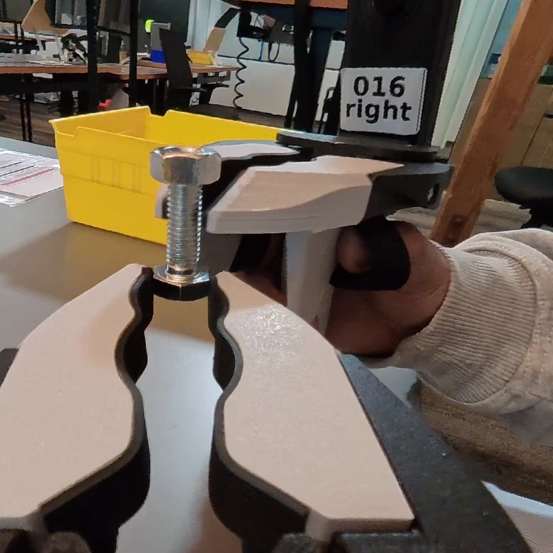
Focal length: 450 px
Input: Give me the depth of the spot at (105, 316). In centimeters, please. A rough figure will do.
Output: 10 centimeters.
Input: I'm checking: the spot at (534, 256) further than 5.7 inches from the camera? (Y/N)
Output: Y.
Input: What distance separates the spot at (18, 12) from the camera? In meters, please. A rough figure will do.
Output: 3.06 meters.
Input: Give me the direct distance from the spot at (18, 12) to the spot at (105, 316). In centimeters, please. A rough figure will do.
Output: 396 centimeters.
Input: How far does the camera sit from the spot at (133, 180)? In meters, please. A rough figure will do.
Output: 0.42 meters.
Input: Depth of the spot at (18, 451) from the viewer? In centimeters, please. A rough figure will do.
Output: 6 centimeters.
